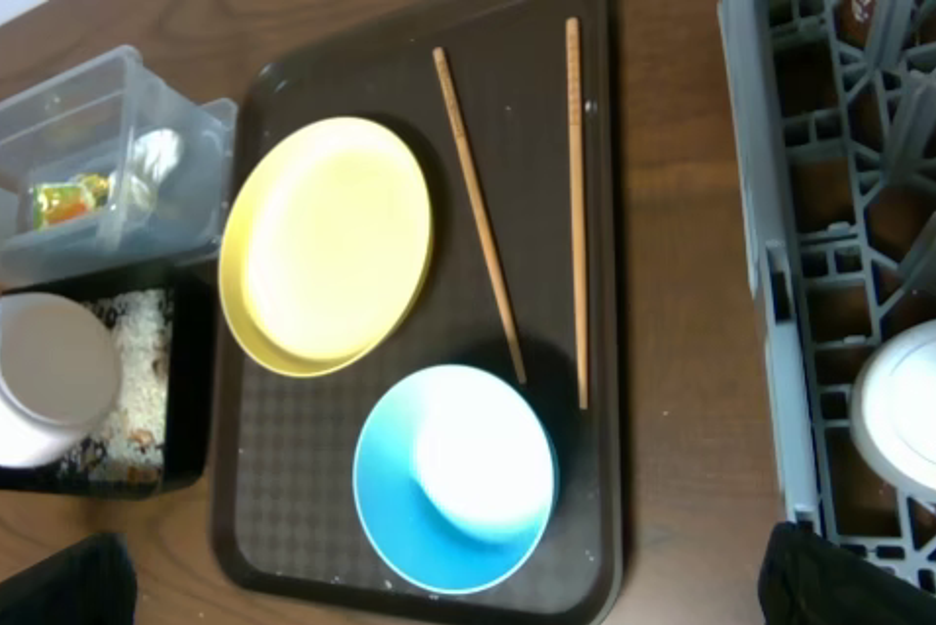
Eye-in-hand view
How far must I push the gripper forward so the fingertips line up with the yellow plate @ (326, 251) (inches)? Leave out the unit.
=> 14.6
How far apart are the fingertips and the white cup @ (20, 394) (inches)? Leave out the unit.
=> 15.1
After going 25 in forward, am I still short of the dark brown serving tray @ (294, 551)?
=> no
By how much, and which way, is the dark brown serving tray @ (294, 551) off to the side of the gripper (inches)?
=> 3.9 left
Relative to my fingertips, how far to the side is the yellow plate @ (326, 251) (inches)?
=> 3.2 left
